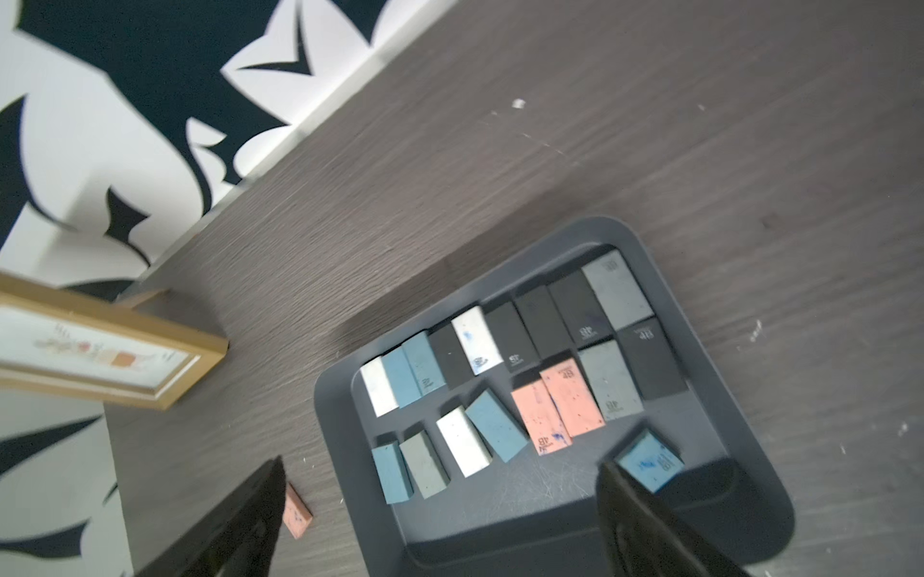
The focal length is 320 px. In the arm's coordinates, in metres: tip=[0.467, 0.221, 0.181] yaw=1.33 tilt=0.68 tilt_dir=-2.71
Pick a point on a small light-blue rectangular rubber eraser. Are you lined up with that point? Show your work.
Small light-blue rectangular rubber eraser: at (386, 455)
Going straight down, the gripper lands at: (545, 378)
Offset right in the image: about -0.137 m
Offset up in the image: about -0.075 m
Image right, in the arm's axes = (cos(yaw), sin(yaw)) = (cos(1.33), sin(1.33)) = (0.238, 0.971)
Image up, in the arm's axes = (-sin(yaw), cos(yaw)) = (-0.971, 0.238)
Move = offset right * image right + offset up * image up = -0.137 * (0.238, 0.971) + (-0.075) * (-0.971, 0.238) = (0.040, -0.151) m
Target = tip + move = (0.467, 0.221) + (0.040, -0.151) = (0.507, 0.070) m
Length of the move = sqrt(0.040^2 + (-0.151)^2) = 0.156 m
Lined up (within 0.02 m)? 0.156 >= 0.02, so no
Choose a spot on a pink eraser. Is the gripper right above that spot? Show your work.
Pink eraser: at (544, 423)
Going straight down, the gripper lands at: (545, 378)
Offset right in the image: about -0.001 m
Offset up in the image: about -0.029 m
Image right, in the arm's axes = (cos(yaw), sin(yaw)) = (cos(1.33), sin(1.33)) = (0.238, 0.971)
Image up, in the arm's axes = (-sin(yaw), cos(yaw)) = (-0.971, 0.238)
Move = offset right * image right + offset up * image up = -0.001 * (0.238, 0.971) + (-0.029) * (-0.971, 0.238) = (0.028, -0.008) m
Target = tip + move = (0.467, 0.221) + (0.028, -0.008) = (0.495, 0.213) m
Length of the move = sqrt(0.028^2 + (-0.008)^2) = 0.029 m
Lined up (within 0.02 m)? 0.029 >= 0.02, so no
